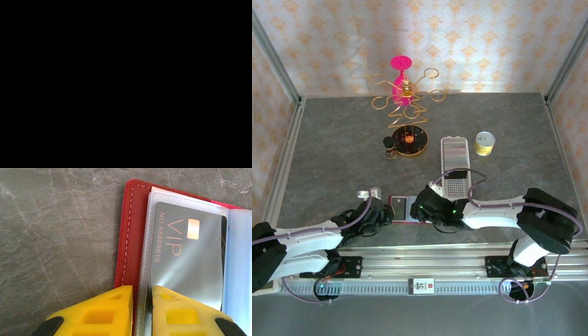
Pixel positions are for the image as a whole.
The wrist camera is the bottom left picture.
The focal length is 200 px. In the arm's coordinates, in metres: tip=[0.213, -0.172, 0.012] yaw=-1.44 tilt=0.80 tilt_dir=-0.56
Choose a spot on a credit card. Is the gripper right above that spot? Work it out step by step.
Credit card: pixel (187, 254)
Spot straight below the gripper: (142, 297)
Offset right in the picture: about 0.026 m
Offset up in the picture: about 0.020 m
Picture right, in the arm's axes = (cos(yaw), sin(yaw)) = (cos(-1.44), sin(-1.44)) = (0.130, -0.991)
Picture up, in the arm's axes = (-sin(yaw), cos(yaw)) = (0.991, 0.130)
Move = offset right * picture right + offset up * picture up = 0.026 * (0.130, -0.991) + 0.020 * (0.991, 0.130) = (0.023, -0.023) m
Goal = tip + move = (0.213, -0.172) + (0.023, -0.023) = (0.236, -0.195) m
Length of the move = sqrt(0.023^2 + (-0.023)^2) = 0.033 m
Lined up (within 0.02 m)? 0.033 >= 0.02, so no
